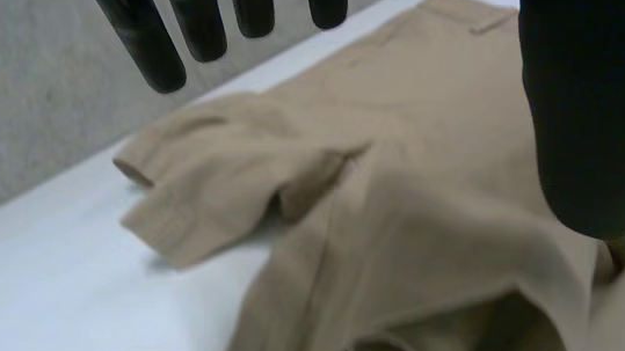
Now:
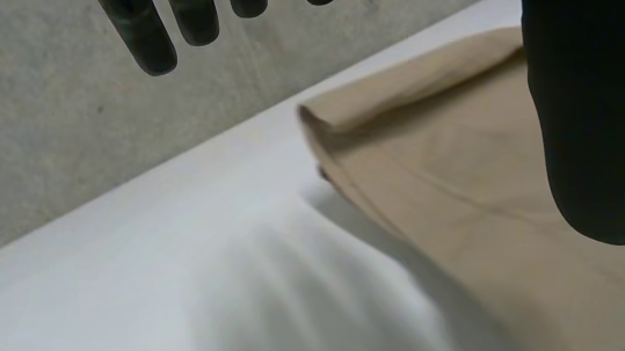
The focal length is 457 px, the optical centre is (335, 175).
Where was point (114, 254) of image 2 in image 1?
[69, 227]
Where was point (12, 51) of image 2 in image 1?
out of view
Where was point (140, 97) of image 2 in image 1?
[86, 85]
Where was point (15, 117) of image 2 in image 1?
out of view
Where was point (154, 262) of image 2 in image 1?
[106, 231]
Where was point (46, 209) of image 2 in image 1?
[2, 191]
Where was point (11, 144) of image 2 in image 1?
out of view
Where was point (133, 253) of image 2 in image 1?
[87, 225]
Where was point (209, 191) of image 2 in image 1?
hidden
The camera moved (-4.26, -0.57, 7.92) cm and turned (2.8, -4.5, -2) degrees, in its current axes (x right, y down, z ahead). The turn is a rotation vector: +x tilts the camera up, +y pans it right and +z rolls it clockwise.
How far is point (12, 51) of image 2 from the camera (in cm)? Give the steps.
Same point in image 1: out of view, so can't triangulate
Depth: about 52.6 cm
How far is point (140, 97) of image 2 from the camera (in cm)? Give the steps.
Same point in image 1: (86, 85)
Lens distortion: small
Without the rotation = (86, 85) rotated by (-2.8, 4.5, 2) degrees = (135, 103)
Disparity in y = 103 - 97 = 6 px, too small to triangulate
Depth: about 59.9 cm
